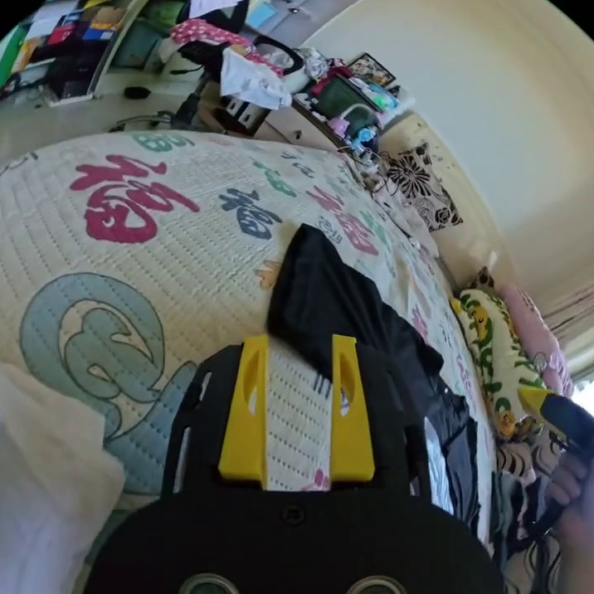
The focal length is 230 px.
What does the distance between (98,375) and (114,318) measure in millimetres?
40

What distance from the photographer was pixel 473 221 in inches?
58.93

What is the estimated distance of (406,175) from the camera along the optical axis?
133.1 cm

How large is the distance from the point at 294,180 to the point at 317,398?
0.425 meters

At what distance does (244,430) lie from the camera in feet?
0.217

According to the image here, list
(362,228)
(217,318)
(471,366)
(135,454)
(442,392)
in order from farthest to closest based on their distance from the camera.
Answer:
(471,366) → (362,228) → (442,392) → (217,318) → (135,454)

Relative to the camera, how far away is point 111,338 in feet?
0.387

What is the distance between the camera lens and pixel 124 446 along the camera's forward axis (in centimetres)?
9.0

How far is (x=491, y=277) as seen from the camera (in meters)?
1.470

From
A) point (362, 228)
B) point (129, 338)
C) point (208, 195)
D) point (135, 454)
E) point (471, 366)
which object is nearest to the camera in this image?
point (135, 454)

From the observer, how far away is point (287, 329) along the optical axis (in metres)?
0.214

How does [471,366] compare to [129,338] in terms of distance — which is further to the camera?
[471,366]

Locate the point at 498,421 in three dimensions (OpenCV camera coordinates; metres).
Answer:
(1.047, 0.596, 0.802)

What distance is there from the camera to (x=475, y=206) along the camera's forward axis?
1460 millimetres

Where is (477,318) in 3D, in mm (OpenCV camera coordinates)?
(1055, 89, 1111)

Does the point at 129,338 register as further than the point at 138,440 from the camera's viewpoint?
Yes

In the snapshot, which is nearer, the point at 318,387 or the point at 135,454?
the point at 135,454

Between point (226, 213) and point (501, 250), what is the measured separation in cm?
219.5

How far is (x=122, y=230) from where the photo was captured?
15.8 centimetres

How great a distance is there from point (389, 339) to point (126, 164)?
0.425 meters

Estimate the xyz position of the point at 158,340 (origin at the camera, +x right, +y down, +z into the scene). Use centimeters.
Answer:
(-9.4, 2.7, 13.9)

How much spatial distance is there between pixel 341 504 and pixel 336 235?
42.5 cm

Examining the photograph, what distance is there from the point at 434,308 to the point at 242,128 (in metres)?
1.474
